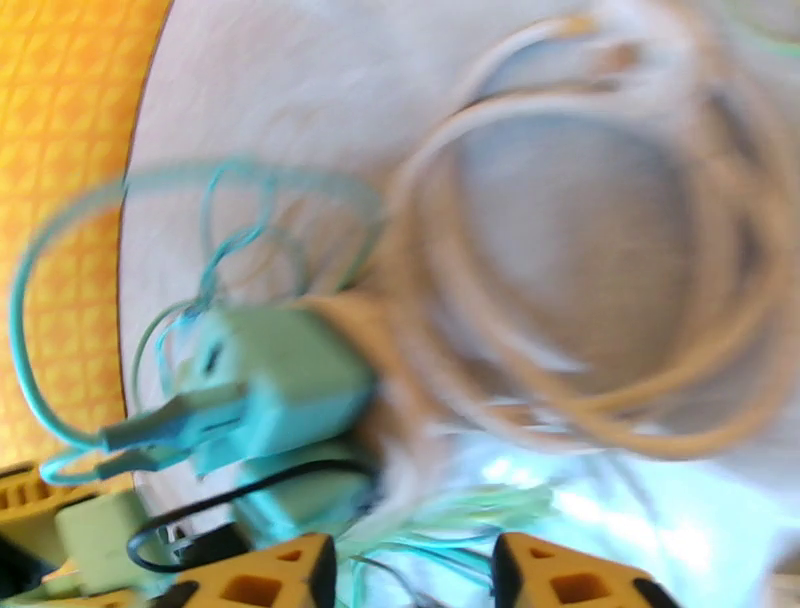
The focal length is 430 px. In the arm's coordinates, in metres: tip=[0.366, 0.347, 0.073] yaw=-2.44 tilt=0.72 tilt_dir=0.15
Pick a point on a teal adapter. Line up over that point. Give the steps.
Teal adapter: at (306, 381)
Spot straight below the gripper: (525, 451)
Gap right in the picture ~ -0.037 m
Gap up in the picture ~ 0.032 m
Picture right, in the arm's axes = (cos(yaw), sin(yaw)) = (cos(-2.44), sin(-2.44)) = (-0.764, -0.645)
Picture up, in the arm's axes = (-sin(yaw), cos(yaw)) = (0.645, -0.764)
Move = gap right * picture right + gap up * picture up = -0.037 * (-0.764, -0.645) + 0.032 * (0.645, -0.764) = (0.049, -0.001) m
Goal = tip + move = (0.366, 0.347) + (0.049, -0.001) = (0.415, 0.346) m
Length of the move = sqrt(0.049**2 + (-0.001)**2) = 0.049 m
Lined up already (within 0.02 m)? 0.049 >= 0.02, so no
